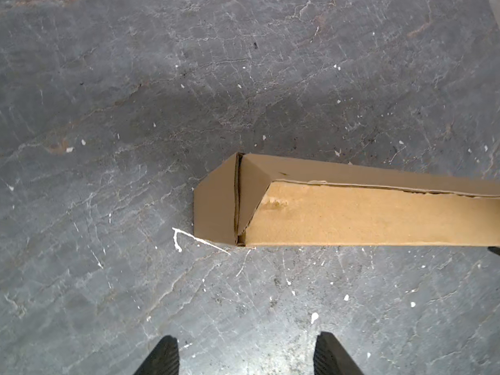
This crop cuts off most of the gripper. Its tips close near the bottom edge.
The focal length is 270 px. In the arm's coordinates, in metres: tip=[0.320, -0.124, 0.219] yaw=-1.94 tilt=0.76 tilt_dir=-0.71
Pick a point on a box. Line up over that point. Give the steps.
Box: at (385, 214)
Spot straight below the gripper: (183, 297)
Gap right in the picture ≈ 0.119 m
Gap up in the picture ≈ 0.061 m
Picture right, in the arm's axes = (cos(yaw), sin(yaw)) = (cos(-1.94), sin(-1.94)) = (-0.361, -0.933)
Picture up, in the arm's axes = (-sin(yaw), cos(yaw)) = (0.933, -0.361)
Move = gap right · picture right + gap up · picture up = 0.119 · (-0.361, -0.933) + 0.061 · (0.933, -0.361) = (0.014, -0.133) m
Goal = tip + move = (0.320, -0.124) + (0.014, -0.133) = (0.334, -0.257) m
Distance to move = √(0.014² + (-0.133)²) = 0.134 m
Lined up before moving (within 0.02 m)? 0.134 ≥ 0.02, so no
